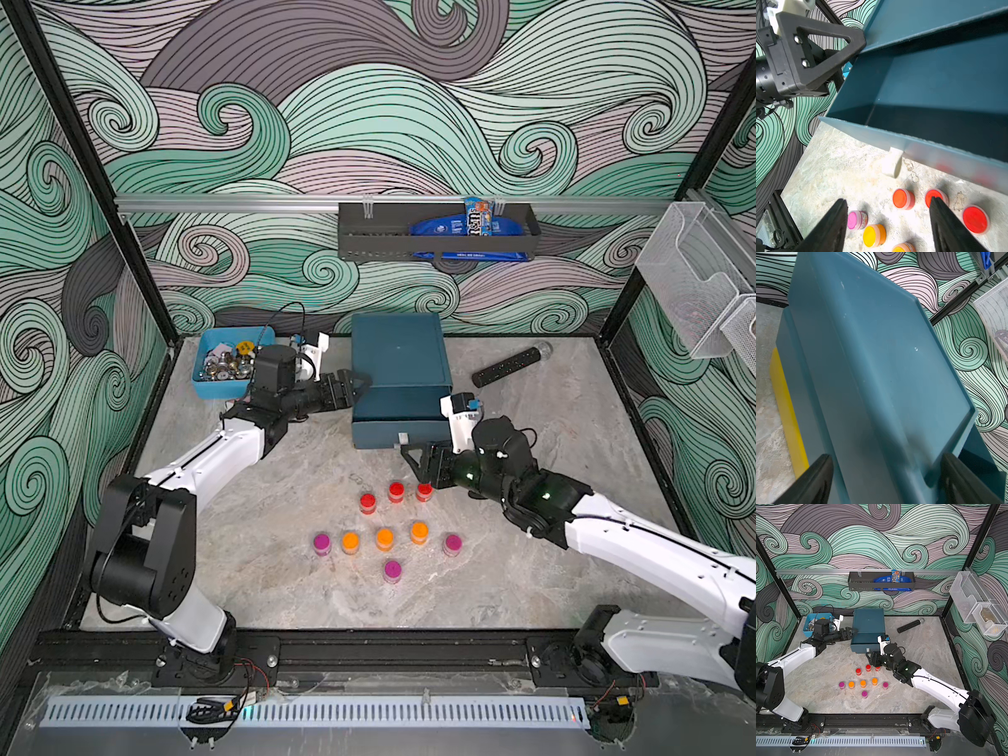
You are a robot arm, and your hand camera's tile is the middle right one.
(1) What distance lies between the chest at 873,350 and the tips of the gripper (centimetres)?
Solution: 7.6cm
